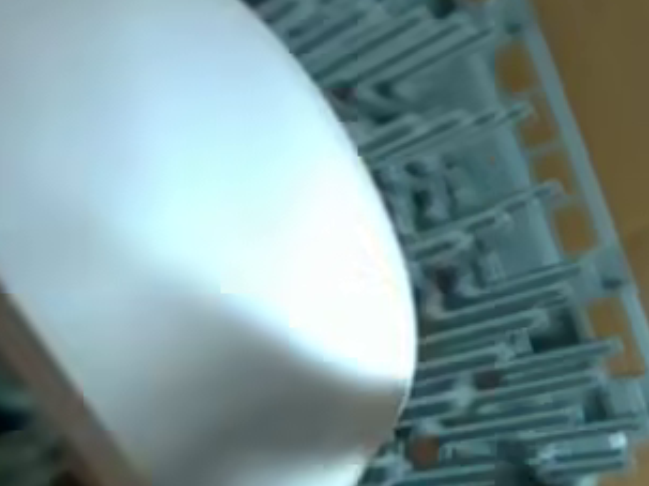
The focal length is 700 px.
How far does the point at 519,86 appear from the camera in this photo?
0.482 meters

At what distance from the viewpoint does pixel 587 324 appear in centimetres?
48.8

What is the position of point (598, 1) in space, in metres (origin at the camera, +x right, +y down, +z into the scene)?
(0.209, -0.184, 0.524)

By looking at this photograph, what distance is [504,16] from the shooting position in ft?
1.559

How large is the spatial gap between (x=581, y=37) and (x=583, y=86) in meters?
0.037

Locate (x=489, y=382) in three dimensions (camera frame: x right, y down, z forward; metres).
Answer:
(0.105, 0.088, 0.433)

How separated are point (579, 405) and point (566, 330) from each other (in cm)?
5.3

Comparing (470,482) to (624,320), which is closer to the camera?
(470,482)

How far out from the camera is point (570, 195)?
47.9 cm

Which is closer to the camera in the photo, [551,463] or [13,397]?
[13,397]

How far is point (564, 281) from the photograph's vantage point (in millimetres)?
487

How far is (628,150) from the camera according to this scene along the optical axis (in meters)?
0.529

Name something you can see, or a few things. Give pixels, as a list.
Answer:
- bowl (146, 204)

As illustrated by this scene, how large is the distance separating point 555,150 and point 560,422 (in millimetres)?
187

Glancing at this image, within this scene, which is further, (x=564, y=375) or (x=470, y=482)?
(x=564, y=375)

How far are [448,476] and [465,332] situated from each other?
114 mm

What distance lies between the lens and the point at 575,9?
0.534 metres

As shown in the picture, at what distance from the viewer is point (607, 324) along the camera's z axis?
0.483m
